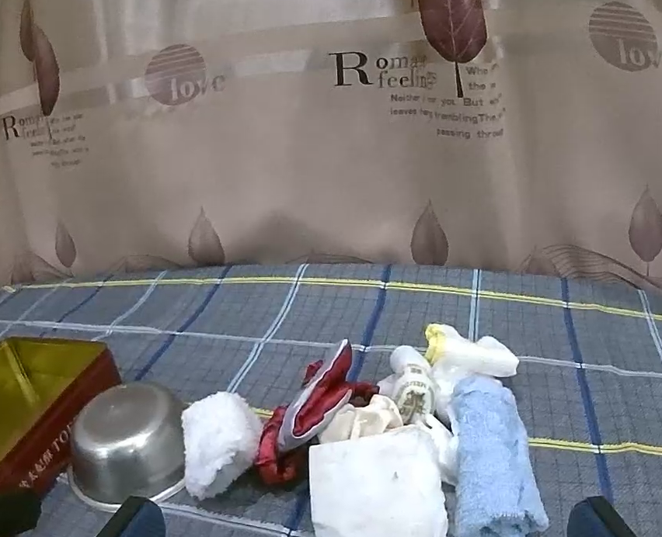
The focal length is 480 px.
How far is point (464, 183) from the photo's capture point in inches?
20.09

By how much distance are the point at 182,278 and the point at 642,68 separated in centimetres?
62.4

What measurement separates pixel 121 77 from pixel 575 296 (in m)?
0.61

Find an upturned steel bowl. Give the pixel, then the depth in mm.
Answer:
[129,441], 303 mm

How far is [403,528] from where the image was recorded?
0.22 meters

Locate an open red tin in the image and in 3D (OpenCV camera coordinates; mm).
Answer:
(5, 410), at (-351, 129, 407)

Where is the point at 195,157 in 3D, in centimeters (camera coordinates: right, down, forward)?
(-17.0, -14.4, 57.8)

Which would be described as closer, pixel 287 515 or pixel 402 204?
pixel 287 515

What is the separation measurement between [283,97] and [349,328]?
0.28 m

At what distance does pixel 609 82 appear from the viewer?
0.43 m

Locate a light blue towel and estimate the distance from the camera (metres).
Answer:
[493, 464], 0.241 metres

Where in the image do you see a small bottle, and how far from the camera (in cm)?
(412, 394), 30.7 cm

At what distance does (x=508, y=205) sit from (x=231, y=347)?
13.26 inches

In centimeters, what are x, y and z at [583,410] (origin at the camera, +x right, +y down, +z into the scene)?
(20.8, 11.0, 34.2)

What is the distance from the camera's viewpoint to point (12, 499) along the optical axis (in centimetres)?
14.9

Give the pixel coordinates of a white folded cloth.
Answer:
[376, 495]

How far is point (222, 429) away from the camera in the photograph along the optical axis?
0.946ft

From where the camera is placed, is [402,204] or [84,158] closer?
[402,204]

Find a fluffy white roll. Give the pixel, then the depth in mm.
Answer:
[217, 445], 279 mm

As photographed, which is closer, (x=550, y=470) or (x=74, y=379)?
(x=550, y=470)

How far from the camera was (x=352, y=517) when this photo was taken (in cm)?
23.3

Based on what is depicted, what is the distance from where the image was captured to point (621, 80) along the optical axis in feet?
1.40

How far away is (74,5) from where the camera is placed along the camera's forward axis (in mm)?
502
